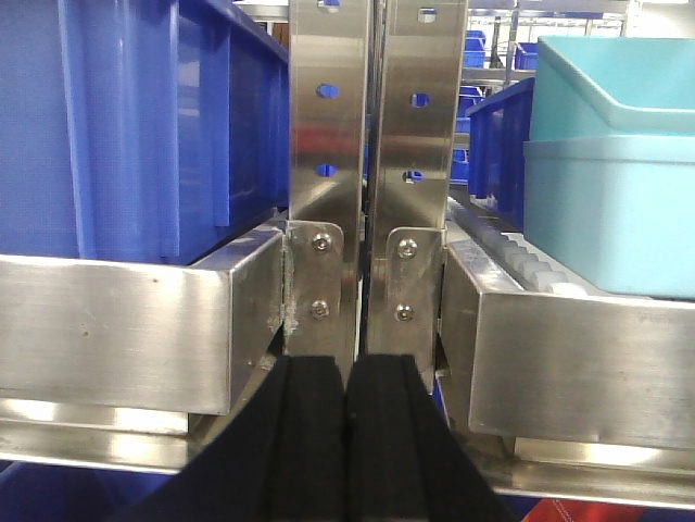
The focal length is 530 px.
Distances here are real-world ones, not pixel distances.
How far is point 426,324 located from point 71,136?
23.8cm

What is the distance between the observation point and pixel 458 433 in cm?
27.7

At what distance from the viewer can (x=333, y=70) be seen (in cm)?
31.5

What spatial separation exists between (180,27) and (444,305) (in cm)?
22.8

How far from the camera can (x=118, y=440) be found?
28.1 cm

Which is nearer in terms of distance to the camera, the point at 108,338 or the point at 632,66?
the point at 108,338

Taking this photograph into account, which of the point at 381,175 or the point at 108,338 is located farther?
the point at 381,175

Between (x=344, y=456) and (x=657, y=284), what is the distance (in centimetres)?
25.7

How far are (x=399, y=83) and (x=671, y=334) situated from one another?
0.635 feet

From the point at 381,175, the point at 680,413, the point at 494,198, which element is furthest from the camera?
the point at 494,198

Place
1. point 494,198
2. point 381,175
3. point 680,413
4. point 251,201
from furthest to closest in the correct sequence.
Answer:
point 494,198 > point 251,201 > point 381,175 > point 680,413

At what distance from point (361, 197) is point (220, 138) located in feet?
0.42

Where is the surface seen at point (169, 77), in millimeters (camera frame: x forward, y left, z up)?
(298, 91, 88)

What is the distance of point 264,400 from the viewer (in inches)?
3.67

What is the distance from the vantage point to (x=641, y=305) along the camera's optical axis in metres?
0.25

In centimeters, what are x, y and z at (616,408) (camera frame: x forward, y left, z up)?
(24.6, -12.8, -7.8)

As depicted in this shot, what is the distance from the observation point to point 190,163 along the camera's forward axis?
338mm

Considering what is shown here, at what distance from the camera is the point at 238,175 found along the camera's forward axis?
451mm

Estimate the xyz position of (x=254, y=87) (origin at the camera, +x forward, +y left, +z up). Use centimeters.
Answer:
(50.3, 7.5, 14.0)

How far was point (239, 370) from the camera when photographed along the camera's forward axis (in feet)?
0.84

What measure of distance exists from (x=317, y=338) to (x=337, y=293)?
0.04 meters

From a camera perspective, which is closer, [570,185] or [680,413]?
[680,413]

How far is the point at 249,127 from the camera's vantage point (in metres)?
0.49
